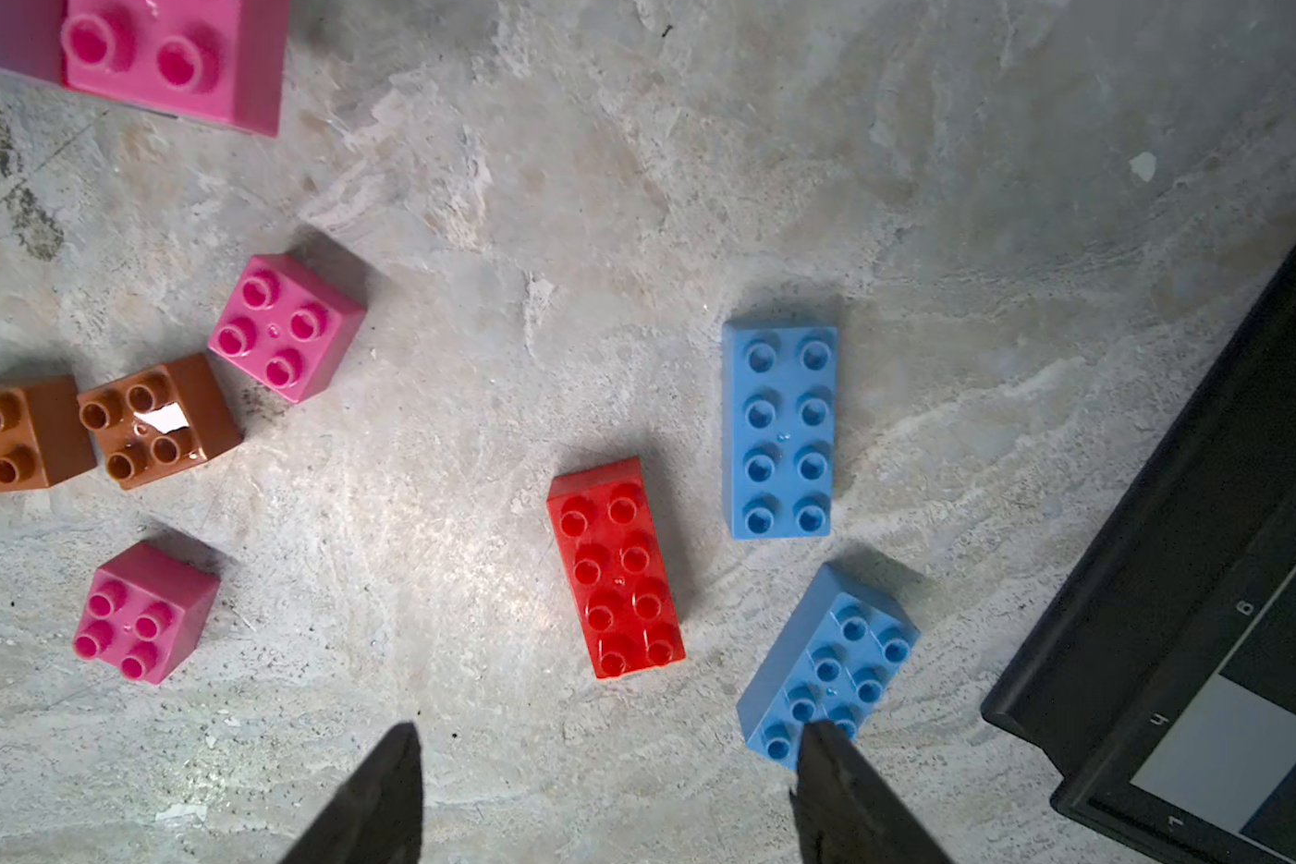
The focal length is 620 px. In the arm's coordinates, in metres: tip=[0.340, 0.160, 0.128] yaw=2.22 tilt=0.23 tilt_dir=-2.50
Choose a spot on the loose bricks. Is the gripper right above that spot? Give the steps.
Loose bricks: pixel (616, 568)
Where the gripper would land: (602, 490)
Error right in the image ≈ 0.005 m
Error up in the image ≈ -0.025 m
Image right, in the arm's axes = (cos(yaw), sin(yaw)) = (cos(2.22), sin(2.22)) = (-0.605, 0.797)
Image up, in the arm's axes = (-sin(yaw), cos(yaw)) = (-0.797, -0.605)
Move = error right × image right + error up × image up = 0.005 × (-0.605, 0.797) + (-0.025) × (-0.797, -0.605) = (0.017, 0.019) m
Goal = tip + move = (0.340, 0.160) + (0.017, 0.019) = (0.357, 0.179) m
Distance to move = √(0.017² + 0.019²) = 0.025 m
Lined up (within 0.02 m)? 0.025 ≥ 0.02, so no
